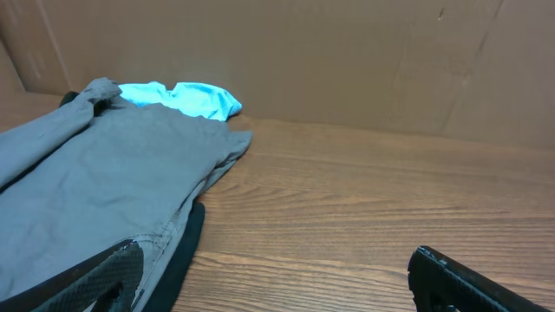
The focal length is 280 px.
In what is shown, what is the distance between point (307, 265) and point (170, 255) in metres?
0.14

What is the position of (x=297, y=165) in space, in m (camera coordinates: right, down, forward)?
(0.030, 0.015, 0.458)

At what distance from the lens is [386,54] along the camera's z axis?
535mm

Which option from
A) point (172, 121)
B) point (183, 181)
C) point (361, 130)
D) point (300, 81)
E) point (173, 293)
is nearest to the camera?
point (173, 293)

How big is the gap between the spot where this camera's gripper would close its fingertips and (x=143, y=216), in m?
0.22

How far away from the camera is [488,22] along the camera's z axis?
501mm

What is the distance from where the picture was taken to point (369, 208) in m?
0.39

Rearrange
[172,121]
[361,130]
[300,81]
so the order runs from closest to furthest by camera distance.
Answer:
[172,121]
[300,81]
[361,130]

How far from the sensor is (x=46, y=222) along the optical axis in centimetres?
25.2

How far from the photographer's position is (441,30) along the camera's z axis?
1.675 ft

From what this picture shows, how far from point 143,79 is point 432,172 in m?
0.58

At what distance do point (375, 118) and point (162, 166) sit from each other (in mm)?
456

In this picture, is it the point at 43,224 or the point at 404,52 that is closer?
the point at 43,224

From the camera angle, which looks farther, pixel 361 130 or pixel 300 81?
pixel 361 130

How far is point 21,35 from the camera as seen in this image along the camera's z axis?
52.8 cm

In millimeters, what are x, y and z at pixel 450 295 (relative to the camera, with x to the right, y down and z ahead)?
(46, 37, 75)

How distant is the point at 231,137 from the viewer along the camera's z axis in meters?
0.48

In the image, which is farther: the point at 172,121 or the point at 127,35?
the point at 127,35

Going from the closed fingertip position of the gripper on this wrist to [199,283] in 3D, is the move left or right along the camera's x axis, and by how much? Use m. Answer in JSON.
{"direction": "left", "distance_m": 0.073}

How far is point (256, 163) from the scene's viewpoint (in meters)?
0.45

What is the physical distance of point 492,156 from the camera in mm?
569

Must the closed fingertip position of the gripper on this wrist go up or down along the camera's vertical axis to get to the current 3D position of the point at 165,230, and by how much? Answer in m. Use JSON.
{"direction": "down", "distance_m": 0.036}

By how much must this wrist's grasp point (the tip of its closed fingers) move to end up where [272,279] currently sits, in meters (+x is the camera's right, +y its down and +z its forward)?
(-0.005, 0.087, 0.180)

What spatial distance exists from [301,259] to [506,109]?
58.6cm

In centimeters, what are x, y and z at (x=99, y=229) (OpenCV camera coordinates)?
(-16.4, 6.6, 25.5)

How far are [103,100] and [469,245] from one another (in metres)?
0.56

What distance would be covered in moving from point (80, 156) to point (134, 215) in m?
0.12
